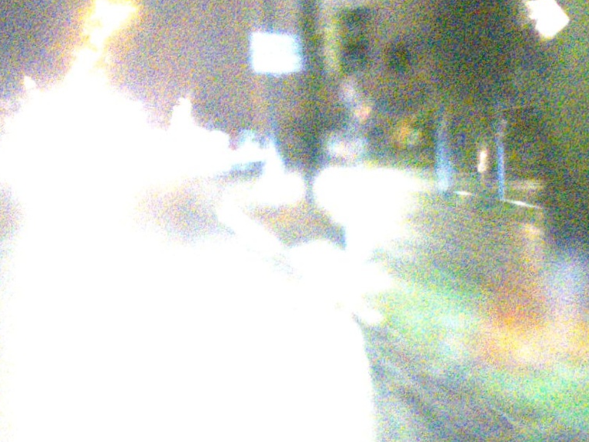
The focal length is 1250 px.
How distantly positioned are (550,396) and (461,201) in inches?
687

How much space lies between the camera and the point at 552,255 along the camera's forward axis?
833 centimetres

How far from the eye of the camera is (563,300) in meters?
8.06

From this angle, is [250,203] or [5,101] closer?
[250,203]

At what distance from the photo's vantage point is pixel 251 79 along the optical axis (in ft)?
82.7

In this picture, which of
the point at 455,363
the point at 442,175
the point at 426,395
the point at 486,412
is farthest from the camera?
the point at 442,175

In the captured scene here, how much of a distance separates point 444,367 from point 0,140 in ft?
208

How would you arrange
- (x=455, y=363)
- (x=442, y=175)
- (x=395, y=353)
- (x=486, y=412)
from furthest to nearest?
(x=442, y=175) > (x=395, y=353) > (x=455, y=363) > (x=486, y=412)

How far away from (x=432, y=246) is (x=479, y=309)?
17.1 ft

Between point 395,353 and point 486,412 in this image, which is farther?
point 395,353

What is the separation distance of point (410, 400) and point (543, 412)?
87 centimetres

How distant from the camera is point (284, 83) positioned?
992 inches

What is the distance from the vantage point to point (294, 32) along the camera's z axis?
25092mm

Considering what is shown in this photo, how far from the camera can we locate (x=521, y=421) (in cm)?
691

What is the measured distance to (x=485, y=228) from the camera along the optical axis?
828 centimetres

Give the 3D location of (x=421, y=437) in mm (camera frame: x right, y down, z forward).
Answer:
(656, 1070, 6715)

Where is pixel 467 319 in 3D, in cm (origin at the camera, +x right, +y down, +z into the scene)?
(124, 67, 927)

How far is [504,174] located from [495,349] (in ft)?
49.9

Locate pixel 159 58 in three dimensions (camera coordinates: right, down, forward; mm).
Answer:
(-2715, -3102, 24901)

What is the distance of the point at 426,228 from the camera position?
58.3 ft

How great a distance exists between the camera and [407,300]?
10550 mm

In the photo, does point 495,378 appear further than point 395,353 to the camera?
No

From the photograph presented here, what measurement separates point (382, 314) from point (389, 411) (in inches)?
126
